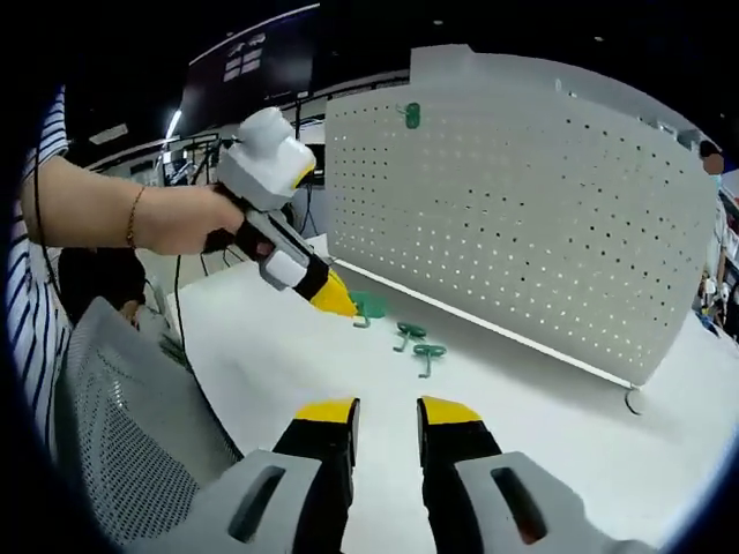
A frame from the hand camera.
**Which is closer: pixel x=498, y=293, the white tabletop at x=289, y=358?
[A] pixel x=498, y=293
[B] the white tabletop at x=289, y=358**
B

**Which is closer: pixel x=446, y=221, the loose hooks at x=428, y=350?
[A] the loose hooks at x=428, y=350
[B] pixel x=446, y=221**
A

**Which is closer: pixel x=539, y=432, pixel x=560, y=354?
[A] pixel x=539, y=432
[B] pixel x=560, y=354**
A

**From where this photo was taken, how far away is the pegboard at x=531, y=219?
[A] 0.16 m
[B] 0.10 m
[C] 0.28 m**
C

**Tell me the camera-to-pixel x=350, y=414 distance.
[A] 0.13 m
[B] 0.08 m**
B

